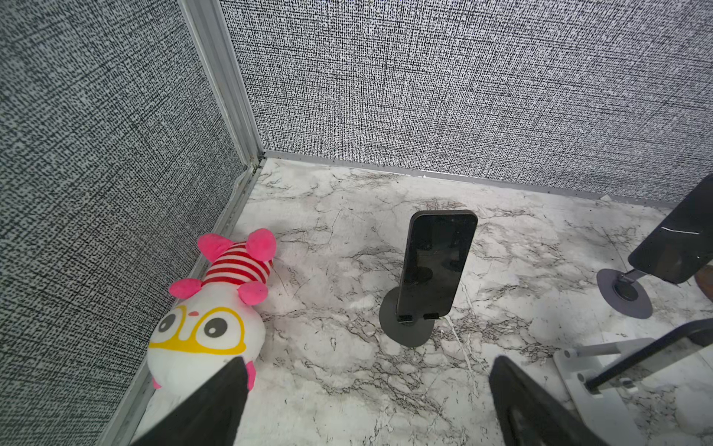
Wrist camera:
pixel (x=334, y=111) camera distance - 51.6 cm
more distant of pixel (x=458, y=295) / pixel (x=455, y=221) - pixel (x=458, y=295)
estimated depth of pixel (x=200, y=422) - 7.0 cm
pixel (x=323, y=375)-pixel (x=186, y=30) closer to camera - pixel (x=323, y=375)
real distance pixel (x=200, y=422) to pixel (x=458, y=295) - 39.1 cm
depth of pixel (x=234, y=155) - 55.3 cm
